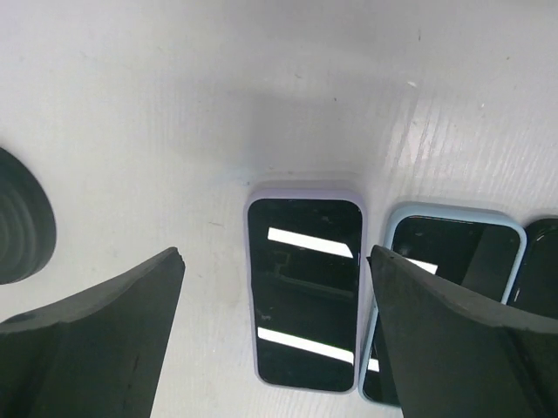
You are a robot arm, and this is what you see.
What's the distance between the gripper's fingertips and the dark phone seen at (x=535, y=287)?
It's 162 millimeters.
